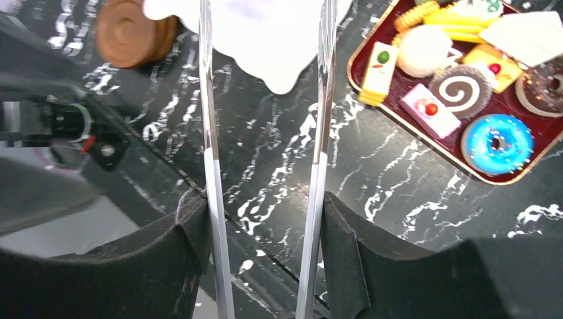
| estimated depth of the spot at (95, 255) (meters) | 0.065 |
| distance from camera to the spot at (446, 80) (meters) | 0.316 |
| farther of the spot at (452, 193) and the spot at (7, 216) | spot at (452, 193) |
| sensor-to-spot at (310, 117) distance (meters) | 0.401 |
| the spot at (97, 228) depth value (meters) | 0.507 |
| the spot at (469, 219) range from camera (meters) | 0.357 |
